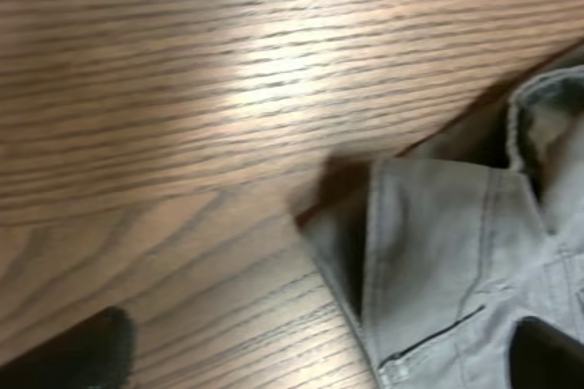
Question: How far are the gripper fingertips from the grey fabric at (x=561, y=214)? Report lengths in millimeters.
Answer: 105 millimeters

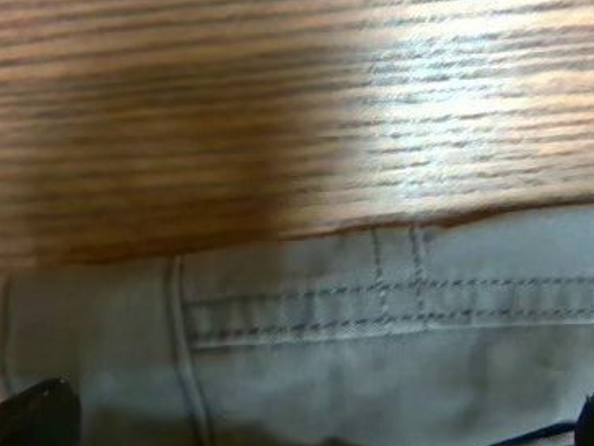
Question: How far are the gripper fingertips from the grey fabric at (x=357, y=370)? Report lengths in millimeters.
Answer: 31 millimeters

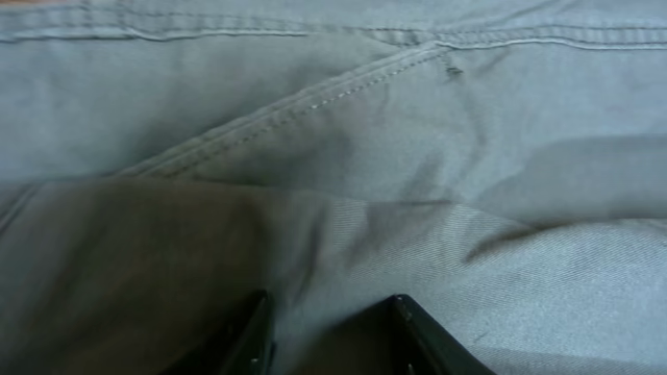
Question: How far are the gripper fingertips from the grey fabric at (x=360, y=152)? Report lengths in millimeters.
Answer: 48 millimeters

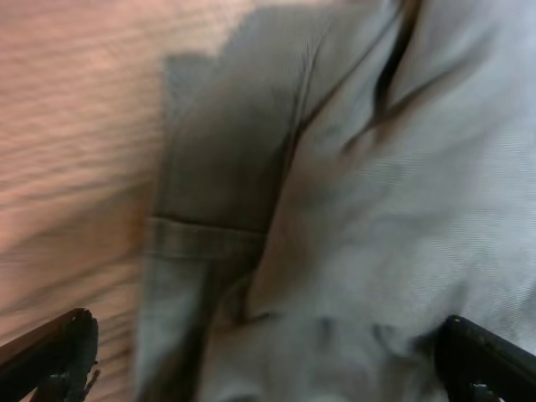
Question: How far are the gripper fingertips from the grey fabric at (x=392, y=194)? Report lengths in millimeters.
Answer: 64 millimeters

